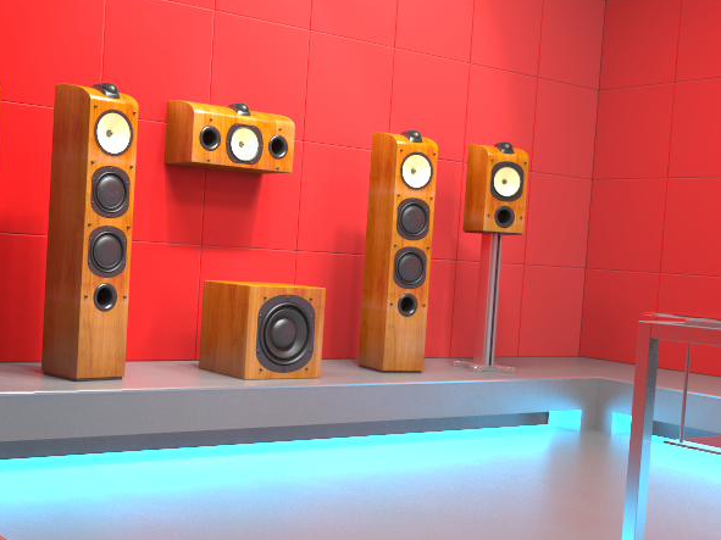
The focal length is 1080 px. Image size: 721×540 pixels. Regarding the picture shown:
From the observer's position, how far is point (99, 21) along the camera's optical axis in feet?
14.1

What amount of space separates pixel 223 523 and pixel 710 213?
3.56 metres

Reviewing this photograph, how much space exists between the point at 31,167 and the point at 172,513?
176cm

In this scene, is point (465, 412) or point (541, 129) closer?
point (465, 412)

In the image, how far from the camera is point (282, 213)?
4.88m

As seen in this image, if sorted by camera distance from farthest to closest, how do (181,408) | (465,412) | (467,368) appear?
(467,368) > (465,412) > (181,408)

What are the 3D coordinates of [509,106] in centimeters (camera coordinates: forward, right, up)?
(574, 78, 85)

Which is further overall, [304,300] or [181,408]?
[304,300]

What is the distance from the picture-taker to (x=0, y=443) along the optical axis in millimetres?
3519

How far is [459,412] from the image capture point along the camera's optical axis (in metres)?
4.54

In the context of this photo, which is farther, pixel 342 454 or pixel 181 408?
pixel 342 454

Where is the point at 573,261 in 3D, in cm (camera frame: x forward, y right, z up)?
(612, 119, 5)

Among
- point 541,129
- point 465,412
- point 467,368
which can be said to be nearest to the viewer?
point 465,412

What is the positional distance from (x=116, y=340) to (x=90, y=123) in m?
0.77

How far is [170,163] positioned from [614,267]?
2.70m

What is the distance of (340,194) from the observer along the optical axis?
16.7ft

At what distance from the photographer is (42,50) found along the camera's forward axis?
415 cm

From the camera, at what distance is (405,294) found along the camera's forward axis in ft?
15.3

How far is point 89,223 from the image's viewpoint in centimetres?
370

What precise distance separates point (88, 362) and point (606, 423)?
97.7 inches

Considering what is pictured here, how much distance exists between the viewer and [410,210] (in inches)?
183

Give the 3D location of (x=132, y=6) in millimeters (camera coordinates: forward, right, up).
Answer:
(4380, -925, 1066)

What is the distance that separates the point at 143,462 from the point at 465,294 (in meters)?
2.42
